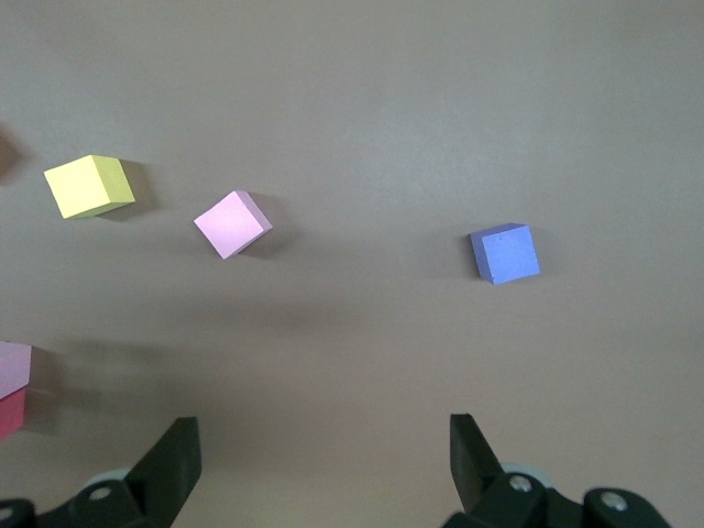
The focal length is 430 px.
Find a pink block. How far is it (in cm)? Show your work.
Position in the image: (233, 222)
Endpoints: (217, 203), (248, 244)
Apparent size = √((248 - 217)² + (244 - 203)²) = 51 px
Physical size ≈ 6.0 cm
Depth = focal length · physical size / apparent size = 430 · 6.0 / 51 = 50.6 cm
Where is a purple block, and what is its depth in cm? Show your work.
Position in the image: (504, 250)
Endpoints: (477, 260), (532, 246)
Apparent size = √((532 - 477)² + (260 - 246)²) = 57 px
Physical size ≈ 6.8 cm
Depth = focal length · physical size / apparent size = 430 · 6.8 / 57 = 51.3 cm
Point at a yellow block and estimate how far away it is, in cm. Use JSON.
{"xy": [89, 186], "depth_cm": 50.6}
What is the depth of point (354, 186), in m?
0.562
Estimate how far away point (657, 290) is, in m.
0.576
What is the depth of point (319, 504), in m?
0.635
